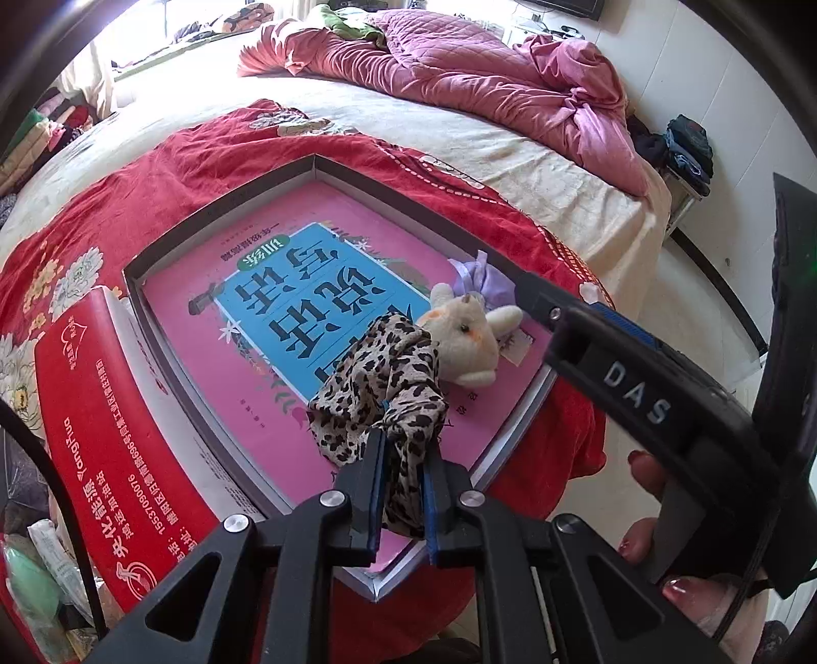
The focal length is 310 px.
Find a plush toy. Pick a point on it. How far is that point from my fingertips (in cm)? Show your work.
Where the fingertips would meet: at (405, 439), depth ≈ 13.1 cm
Plush toy: at (466, 333), depth ≈ 17.6 cm
Forward = object depth - fingertip depth = 17.6 - 13.1 = 4.5 cm
Right of the fingertips ≈ 3.5 cm
Down from the fingertips ≈ -4.8 cm
Straight-line distance = √(forward² + right² + down²) = √(4.5² + 3.5² + (-4.8)²) = 7.5 cm
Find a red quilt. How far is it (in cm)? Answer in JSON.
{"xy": [534, 487], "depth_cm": 18.2}
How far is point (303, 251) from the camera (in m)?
0.238
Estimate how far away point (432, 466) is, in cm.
9.0
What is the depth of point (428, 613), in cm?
14.2
